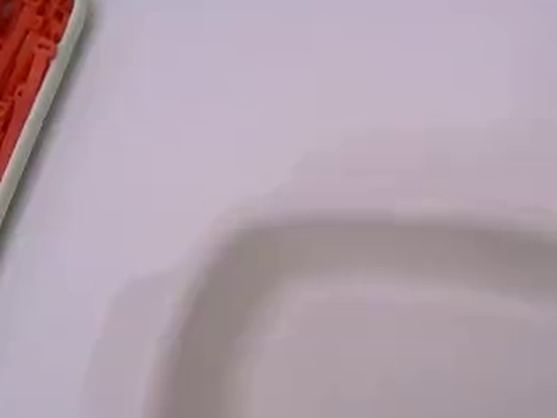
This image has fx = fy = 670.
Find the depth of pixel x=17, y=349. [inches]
12.3
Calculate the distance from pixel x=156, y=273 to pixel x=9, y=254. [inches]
3.2
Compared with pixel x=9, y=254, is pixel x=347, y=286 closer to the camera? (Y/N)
Y
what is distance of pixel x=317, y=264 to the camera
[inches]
10.7
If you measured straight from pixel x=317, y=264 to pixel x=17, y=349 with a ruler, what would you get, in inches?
5.7
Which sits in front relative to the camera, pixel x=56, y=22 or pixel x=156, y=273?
pixel x=156, y=273
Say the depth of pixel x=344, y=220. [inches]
10.1
